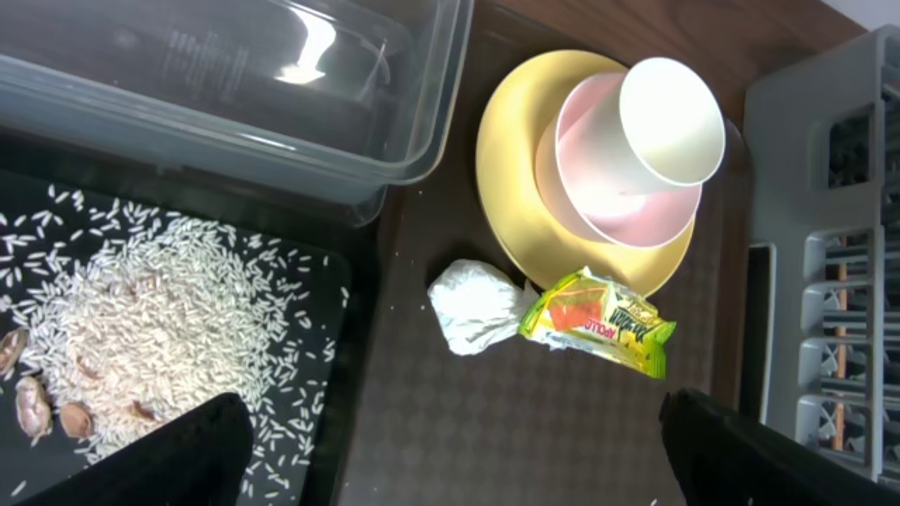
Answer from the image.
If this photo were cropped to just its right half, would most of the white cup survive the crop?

yes

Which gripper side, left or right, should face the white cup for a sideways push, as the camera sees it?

right

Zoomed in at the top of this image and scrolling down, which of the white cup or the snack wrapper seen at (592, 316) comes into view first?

the white cup

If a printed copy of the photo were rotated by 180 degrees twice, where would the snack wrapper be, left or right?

right

